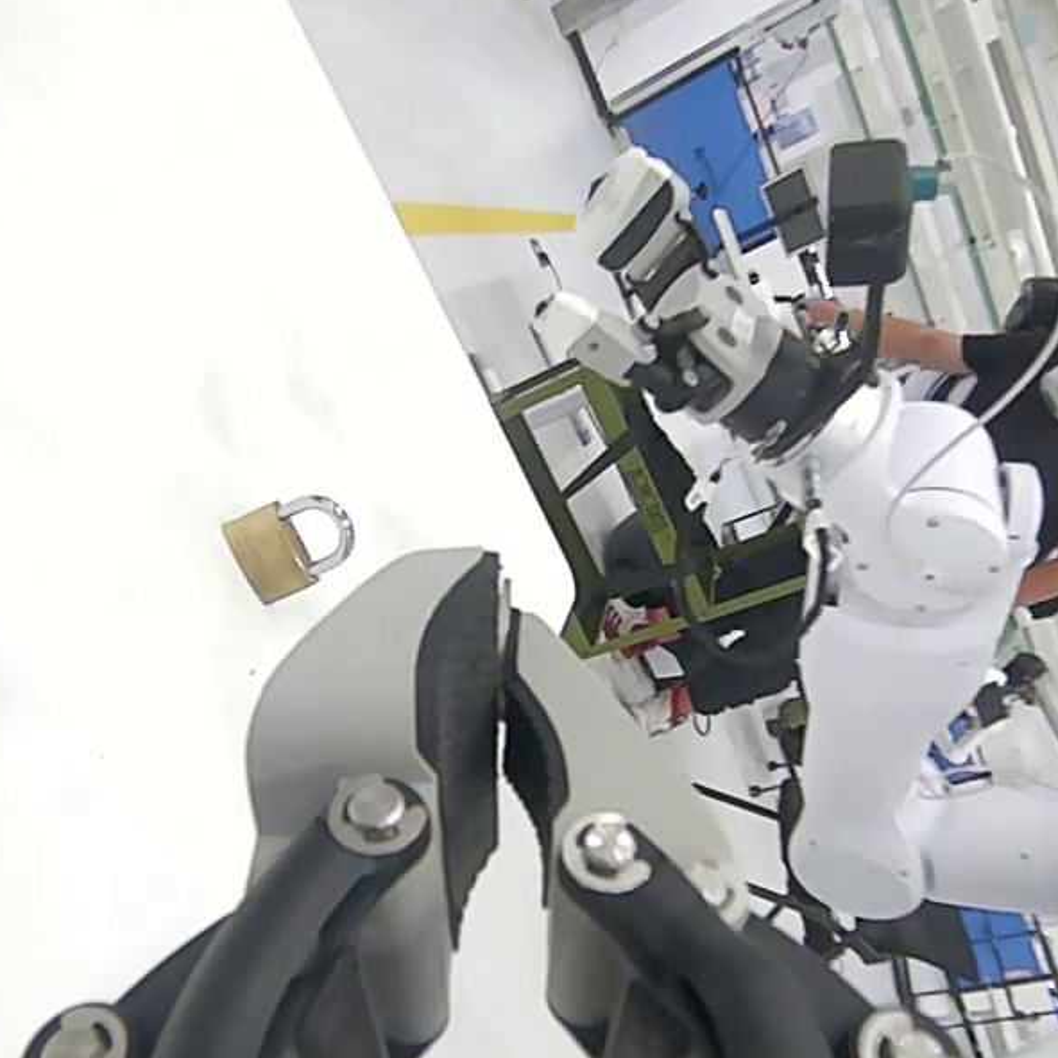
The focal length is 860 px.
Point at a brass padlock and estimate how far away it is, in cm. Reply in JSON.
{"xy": [278, 566], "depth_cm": 41.5}
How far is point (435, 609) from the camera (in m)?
0.11
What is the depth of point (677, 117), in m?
4.97
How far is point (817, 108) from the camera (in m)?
5.12
